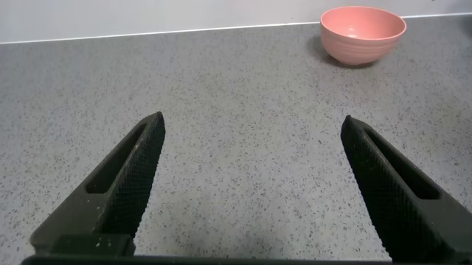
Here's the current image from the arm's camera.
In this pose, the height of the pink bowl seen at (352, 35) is 6.3cm.
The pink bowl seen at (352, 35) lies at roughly 48.0cm from the camera.
